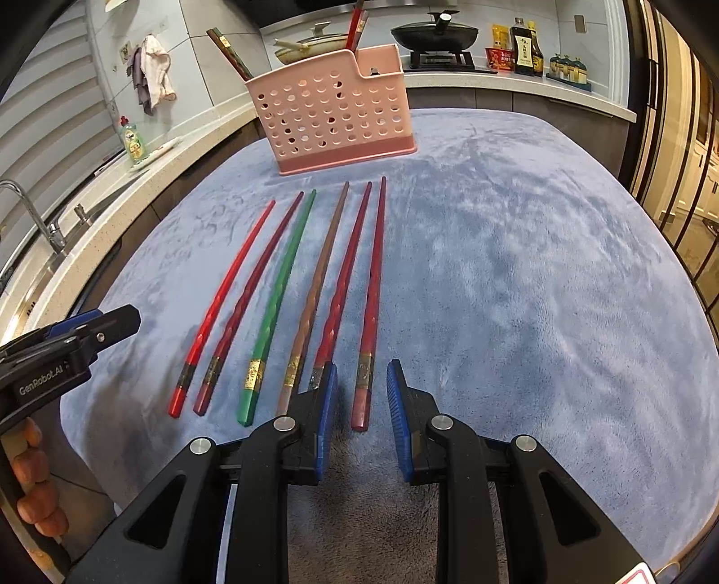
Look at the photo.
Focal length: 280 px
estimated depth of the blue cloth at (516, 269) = 0.159 m
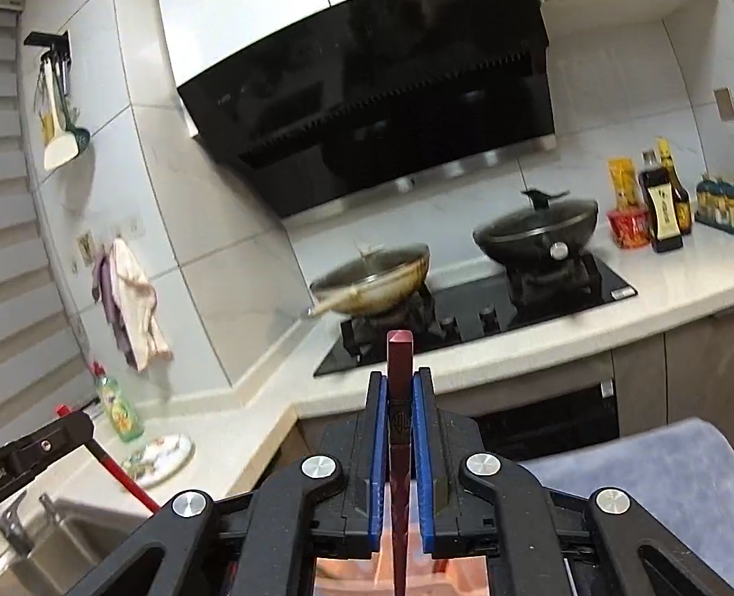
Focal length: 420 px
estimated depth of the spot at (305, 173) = 1.187 m
